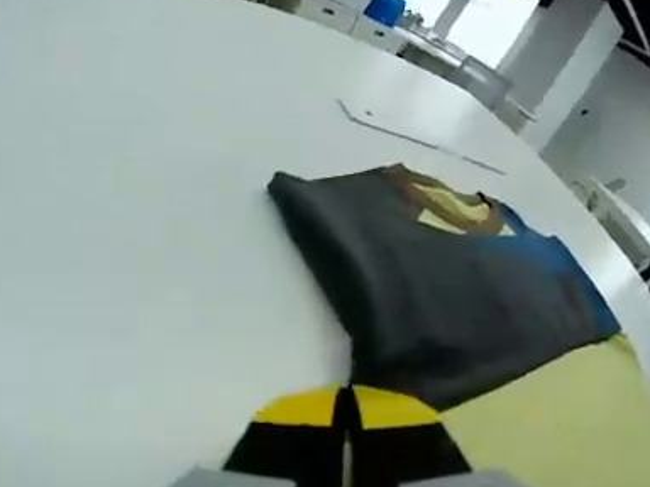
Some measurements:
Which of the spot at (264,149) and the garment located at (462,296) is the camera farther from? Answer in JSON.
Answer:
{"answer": "spot at (264,149)"}
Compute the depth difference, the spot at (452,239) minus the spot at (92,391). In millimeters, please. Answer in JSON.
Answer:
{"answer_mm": 155}
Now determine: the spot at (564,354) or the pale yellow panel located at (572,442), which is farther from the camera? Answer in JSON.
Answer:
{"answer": "spot at (564,354)"}
